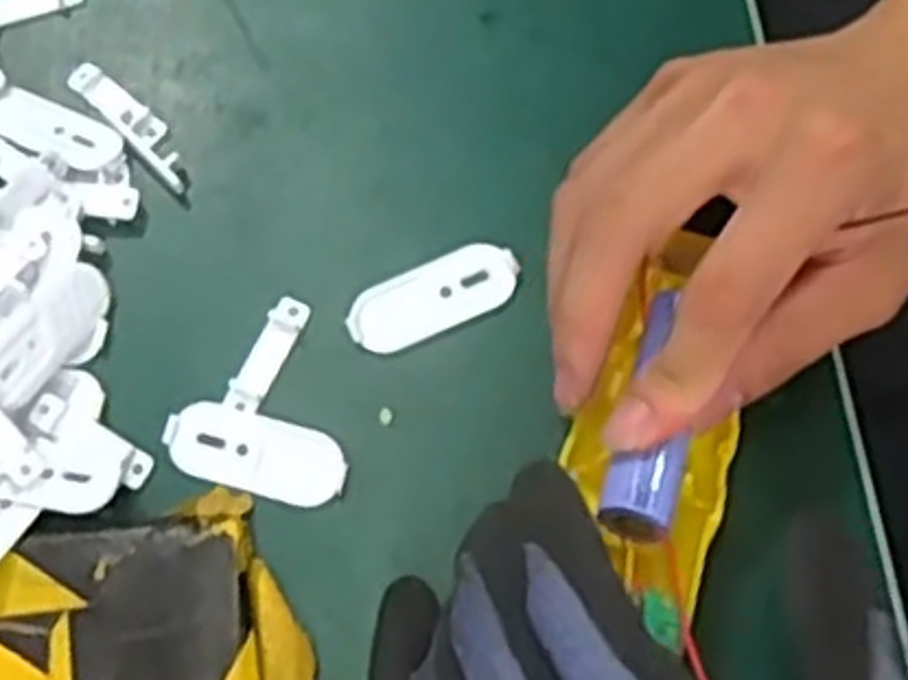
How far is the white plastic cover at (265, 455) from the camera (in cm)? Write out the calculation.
Edge pixels: (165, 427), (345, 482)
Actual size ≈ 5.1 cm
Size in pixels = sqrt((345 - 165)^2 + (482 - 427)^2) = 188 px
Focal length ≈ 1310 px
Depth = focal length * actual size / size in pixels = 1310 * 5.1 / 188 = 35.5 cm
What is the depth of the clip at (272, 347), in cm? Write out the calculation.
Edge pixels: (297, 299), (237, 408)
Actual size ≈ 3.5 cm
Size in pixels = sqrt((297 - 237)^2 + (408 - 299)^2) = 124 px
Depth = focal length * actual size / size in pixels = 1310 * 3.5 / 124 = 37.0 cm
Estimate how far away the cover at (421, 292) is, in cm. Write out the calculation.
Edge pixels: (349, 335), (518, 260)
Actual size ≈ 5.3 cm
Size in pixels = sqrt((518 - 349)^2 + (335 - 260)^2) = 185 px
Depth = focal length * actual size / size in pixels = 1310 * 5.3 / 185 = 37.5 cm
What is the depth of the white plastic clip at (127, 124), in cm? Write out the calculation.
Edge pixels: (73, 69), (189, 193)
Actual size ≈ 5.2 cm
Size in pixels = sqrt((189 - 73)^2 + (193 - 69)^2) = 170 px
Depth = focal length * actual size / size in pixels = 1310 * 5.2 / 170 = 40.1 cm
